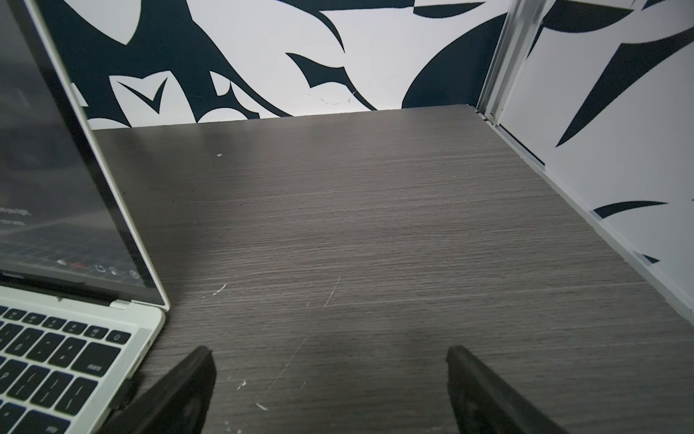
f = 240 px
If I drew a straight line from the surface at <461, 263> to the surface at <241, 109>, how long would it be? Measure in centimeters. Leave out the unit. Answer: 41.7
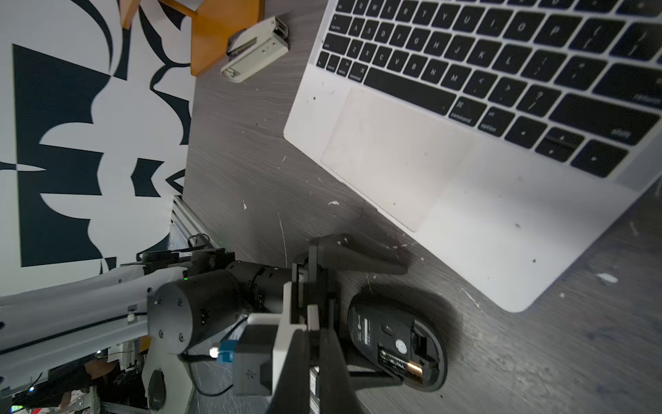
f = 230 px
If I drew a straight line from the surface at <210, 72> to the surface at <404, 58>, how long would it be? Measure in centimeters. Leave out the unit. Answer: 47.1
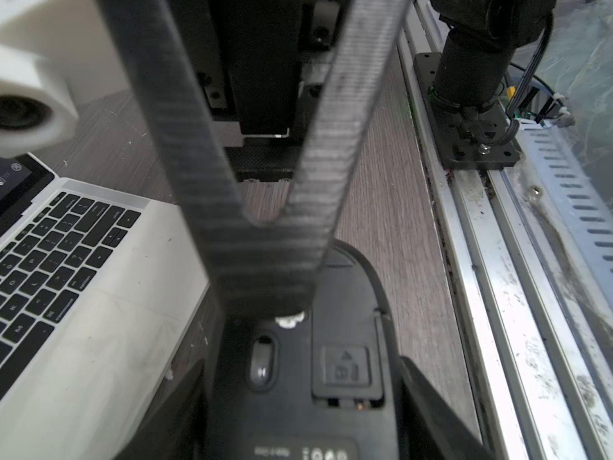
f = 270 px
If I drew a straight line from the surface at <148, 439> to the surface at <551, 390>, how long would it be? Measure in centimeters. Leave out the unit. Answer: 21.4
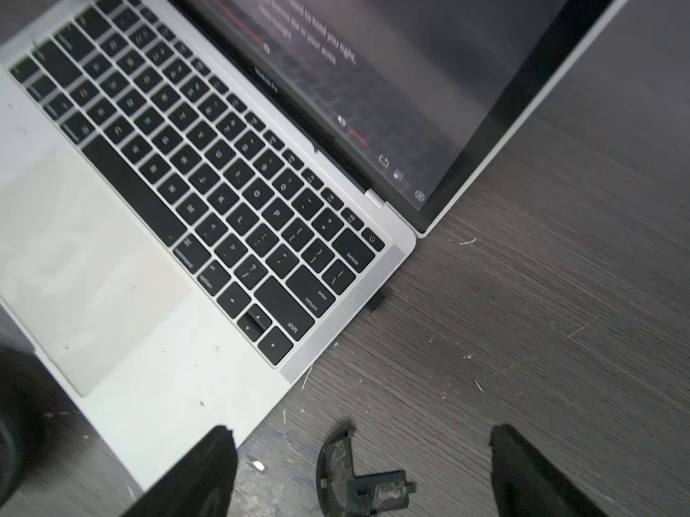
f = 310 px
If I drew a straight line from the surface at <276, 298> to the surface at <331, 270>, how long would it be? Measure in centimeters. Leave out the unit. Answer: 3.9
